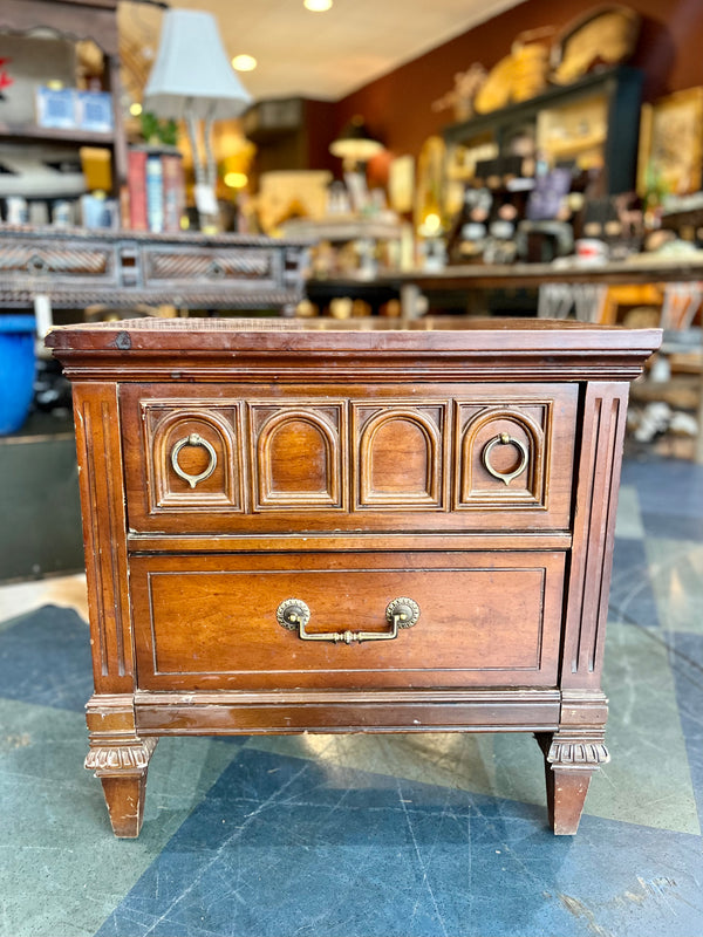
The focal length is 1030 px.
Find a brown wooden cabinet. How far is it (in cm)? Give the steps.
Position in the image: (347, 535)
Opposite edges: (84, 535), (609, 526)
Size in pixels = √((609 − 84)² + (535 − 526)²) = 525 px
Real size ≈ 57.0 cm
Distance = focal length × real size ÷ size in pixels = 1030 × 57.0 ÷ 525 = 111.8 cm
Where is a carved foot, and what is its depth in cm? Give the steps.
Position in the image: (570, 775)
Opposite edges: (561, 835), (575, 731)
Size in pixels = √((575 − 561)² + (835 − 731)²) = 105 px
Real size ≈ 11.8 cm
Distance = focal length × real size ÷ size in pixels = 1030 × 11.8 ÷ 105 = 115.8 cm
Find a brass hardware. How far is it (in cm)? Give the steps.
Position in the image: (302, 616)
Opposite edges: (277, 621), (416, 621)
Size in pixels = 416 − 277 = 139 px
Real size ≈ 15.4 cm
Distance = focal length × real size ÷ size in pixels = 1030 × 15.4 ÷ 139 = 114.1 cm
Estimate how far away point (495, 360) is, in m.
1.068
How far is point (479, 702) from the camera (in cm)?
115.0
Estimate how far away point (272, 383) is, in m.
1.082
